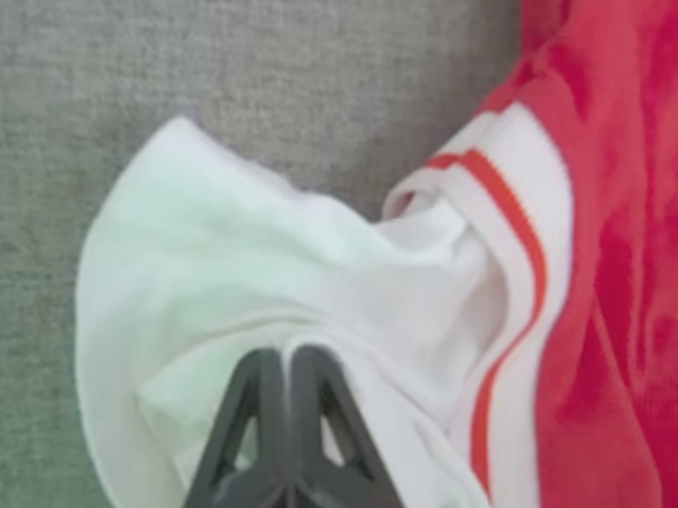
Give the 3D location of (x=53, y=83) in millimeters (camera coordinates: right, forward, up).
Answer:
(-47, 120, 28)

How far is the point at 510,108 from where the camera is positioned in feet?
0.46

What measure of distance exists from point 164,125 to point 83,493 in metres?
0.07

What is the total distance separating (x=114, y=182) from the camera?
0.12m

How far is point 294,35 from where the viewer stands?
5.23 inches

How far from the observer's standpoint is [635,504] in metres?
0.14

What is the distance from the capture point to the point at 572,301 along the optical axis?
142 mm

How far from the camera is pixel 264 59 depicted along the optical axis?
0.13 metres

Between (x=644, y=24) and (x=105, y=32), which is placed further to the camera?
(x=644, y=24)

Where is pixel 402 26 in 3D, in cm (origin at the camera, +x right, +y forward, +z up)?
(1.2, 14.0, 4.3)

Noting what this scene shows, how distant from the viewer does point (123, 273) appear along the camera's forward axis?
0.380 feet

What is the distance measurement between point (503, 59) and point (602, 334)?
5.8 cm

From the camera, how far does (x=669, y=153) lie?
160mm

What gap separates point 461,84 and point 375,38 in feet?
0.06

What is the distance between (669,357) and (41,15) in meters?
0.14

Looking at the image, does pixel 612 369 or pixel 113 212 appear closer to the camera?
pixel 113 212

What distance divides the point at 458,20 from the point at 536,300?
56 millimetres

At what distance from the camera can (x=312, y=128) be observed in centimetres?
13.4

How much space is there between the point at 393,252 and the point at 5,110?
0.222ft

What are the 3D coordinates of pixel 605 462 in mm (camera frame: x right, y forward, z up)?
(51, 145, -40)

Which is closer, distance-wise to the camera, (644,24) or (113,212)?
(113,212)
